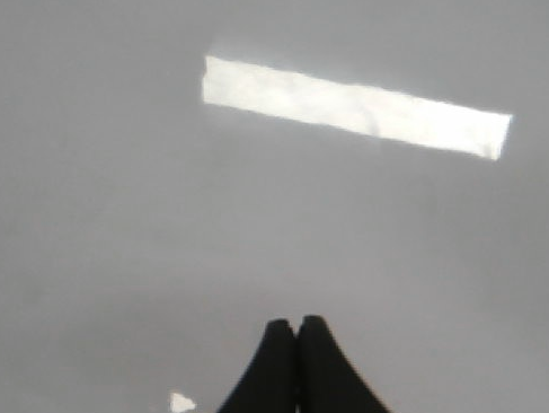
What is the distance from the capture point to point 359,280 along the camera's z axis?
0.656ft

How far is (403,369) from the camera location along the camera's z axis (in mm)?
192

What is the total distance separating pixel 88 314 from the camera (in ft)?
0.639

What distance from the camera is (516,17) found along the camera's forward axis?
0.754 ft

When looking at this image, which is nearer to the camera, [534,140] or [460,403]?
[460,403]

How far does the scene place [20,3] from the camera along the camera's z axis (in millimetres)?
227

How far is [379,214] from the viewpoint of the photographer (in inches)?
8.12

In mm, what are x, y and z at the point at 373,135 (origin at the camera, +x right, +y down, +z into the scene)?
(39, -28, 215)

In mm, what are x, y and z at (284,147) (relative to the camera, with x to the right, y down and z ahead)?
(4, -23, 213)

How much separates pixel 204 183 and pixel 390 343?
0.294ft

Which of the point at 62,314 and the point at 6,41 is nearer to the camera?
the point at 62,314

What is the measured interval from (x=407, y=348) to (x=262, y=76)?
118 millimetres

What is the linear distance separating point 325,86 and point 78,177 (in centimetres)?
10.1

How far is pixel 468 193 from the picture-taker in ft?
0.685

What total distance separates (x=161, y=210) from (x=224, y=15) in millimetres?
86

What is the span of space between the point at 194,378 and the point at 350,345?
0.180 feet

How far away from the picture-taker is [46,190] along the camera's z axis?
0.206 m

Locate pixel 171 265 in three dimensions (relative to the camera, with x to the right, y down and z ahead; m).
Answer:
(-0.037, 0.021, 0.200)

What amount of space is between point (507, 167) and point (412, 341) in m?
0.078

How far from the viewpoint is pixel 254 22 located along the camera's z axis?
0.748 feet
